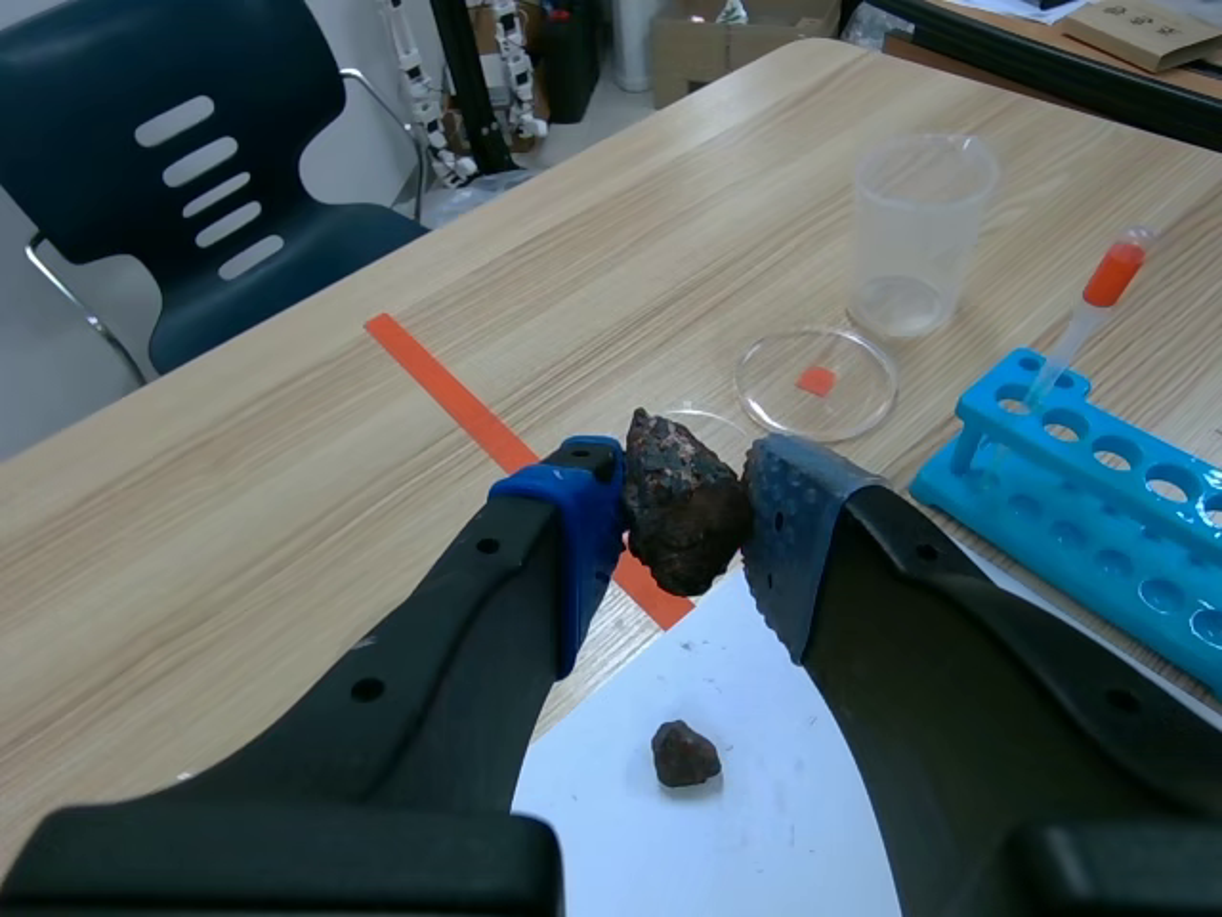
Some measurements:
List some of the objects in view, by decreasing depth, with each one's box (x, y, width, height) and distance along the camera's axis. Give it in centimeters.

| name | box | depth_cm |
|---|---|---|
| cardboard box | [443, 0, 107, 153] | 199.5 |
| dark blue chair | [0, 0, 424, 382] | 95.8 |
| orange tape strip | [365, 313, 328, 316] | 47.3 |
| clear plastic cup | [848, 134, 153, 204] | 46.0 |
| clear petri dish | [735, 329, 162, 114] | 44.2 |
| clear petri dish | [661, 401, 91, 71] | 42.3 |
| blue test tube rack | [911, 350, 311, 347] | 34.9 |
| white paper sheet | [514, 573, 385, 344] | 29.4 |

